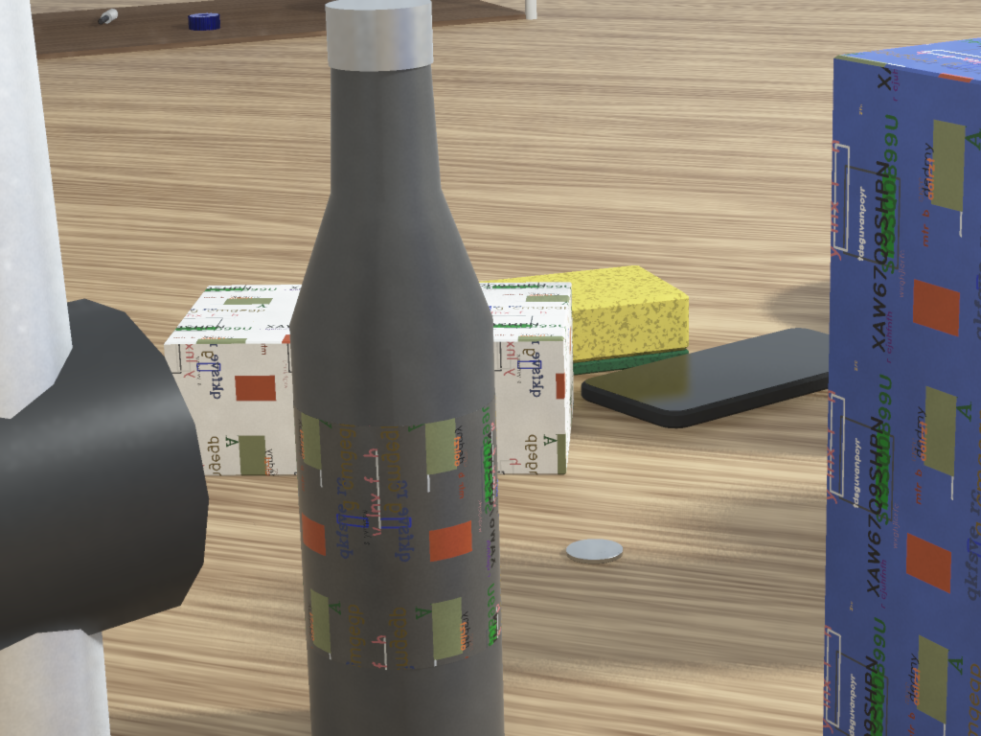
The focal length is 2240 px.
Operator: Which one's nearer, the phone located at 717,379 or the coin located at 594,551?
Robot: the coin
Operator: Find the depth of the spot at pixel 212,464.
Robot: 95.3cm
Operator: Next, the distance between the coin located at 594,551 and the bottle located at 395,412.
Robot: 23.3cm
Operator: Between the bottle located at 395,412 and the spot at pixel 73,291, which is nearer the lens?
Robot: the bottle located at 395,412
